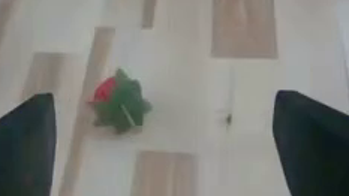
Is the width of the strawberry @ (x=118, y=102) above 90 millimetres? Nope.
